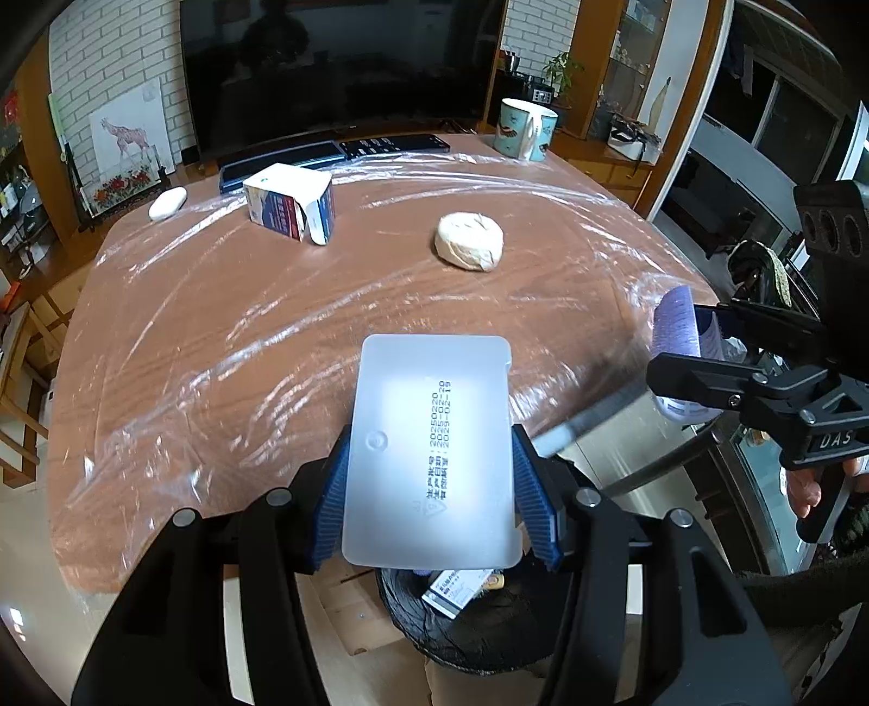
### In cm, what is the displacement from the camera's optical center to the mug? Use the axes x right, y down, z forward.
(13.2, -30.8, 36.9)

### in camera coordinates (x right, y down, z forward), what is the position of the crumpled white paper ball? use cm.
(2.9, -8.3, 23.6)

